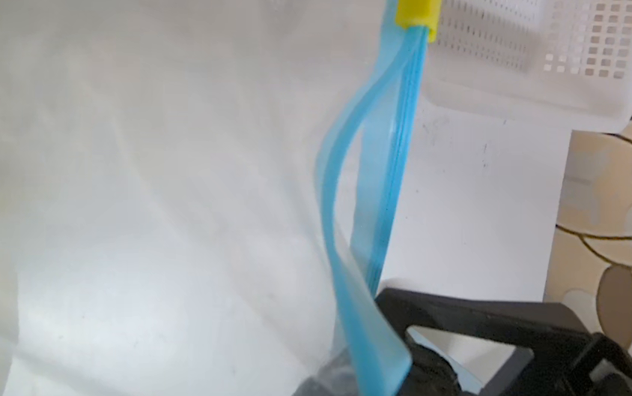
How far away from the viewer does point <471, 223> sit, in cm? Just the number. 50.7
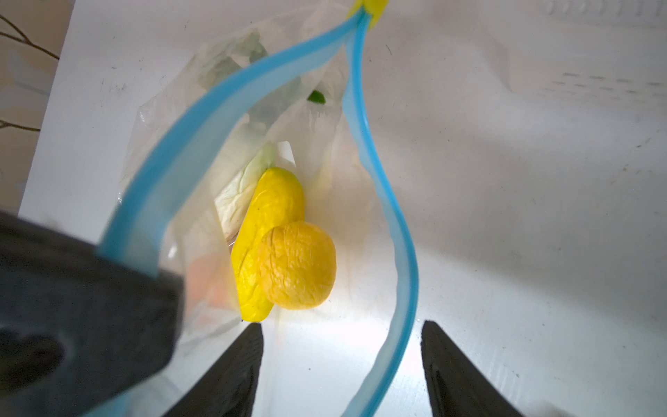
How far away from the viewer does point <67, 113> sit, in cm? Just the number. 38.9
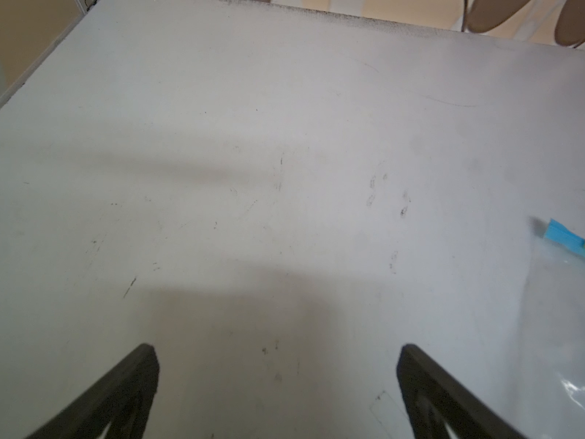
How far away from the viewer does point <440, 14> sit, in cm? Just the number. 34.8
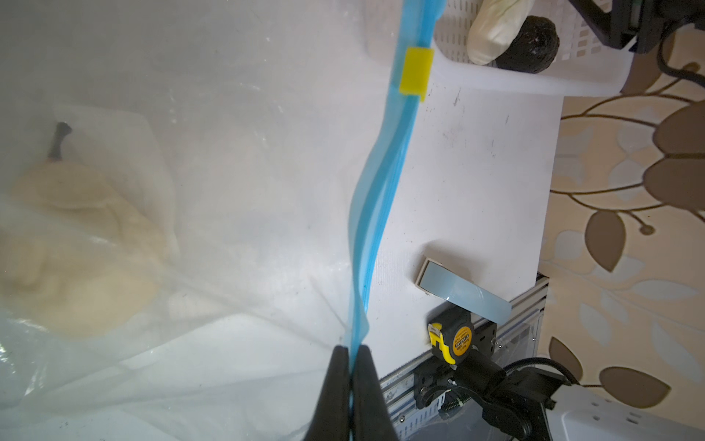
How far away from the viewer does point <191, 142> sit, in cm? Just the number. 18.1
